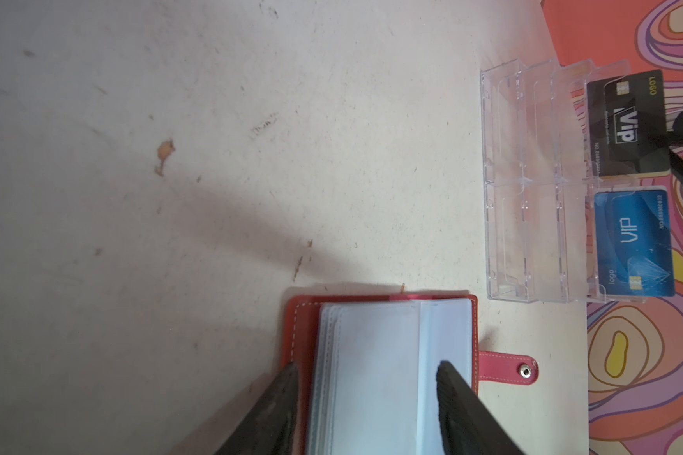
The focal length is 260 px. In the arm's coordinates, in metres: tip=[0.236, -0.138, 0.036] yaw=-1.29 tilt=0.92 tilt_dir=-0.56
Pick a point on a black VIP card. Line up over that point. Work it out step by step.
Black VIP card: at (627, 121)
Where the gripper would land: (339, 368)
Error right in the picture ≈ 0.255 m
Error up in the picture ≈ 0.154 m
Picture right, in the arm's axes = (cos(yaw), sin(yaw)) = (cos(-1.29), sin(-1.29)) = (0.277, -0.961)
Picture up, in the arm's axes = (-sin(yaw), cos(yaw)) = (0.961, 0.277)
Move = error right * picture right + error up * picture up = 0.255 * (0.277, -0.961) + 0.154 * (0.961, 0.277) = (0.219, -0.202) m
New position = tip + move = (0.236, -0.138) + (0.219, -0.202) = (0.455, -0.340) m
Distance to move = sqrt(0.219^2 + (-0.202)^2) = 0.298 m
Lined up to begin with (within 0.02 m)? 0.298 >= 0.02, so no
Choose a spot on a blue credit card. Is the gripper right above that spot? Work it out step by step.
Blue credit card: at (633, 242)
Where the gripper would land: (339, 368)
Error right in the picture ≈ 0.258 m
Error up in the picture ≈ 0.053 m
Picture right, in the arm's axes = (cos(yaw), sin(yaw)) = (cos(-1.29), sin(-1.29)) = (0.277, -0.961)
Picture up, in the arm's axes = (-sin(yaw), cos(yaw)) = (0.961, 0.277)
Move = error right * picture right + error up * picture up = 0.258 * (0.277, -0.961) + 0.053 * (0.961, 0.277) = (0.122, -0.233) m
New position = tip + move = (0.236, -0.138) + (0.122, -0.233) = (0.358, -0.371) m
Distance to move = sqrt(0.122^2 + (-0.233)^2) = 0.263 m
Lined up (within 0.02 m)? 0.263 >= 0.02, so no
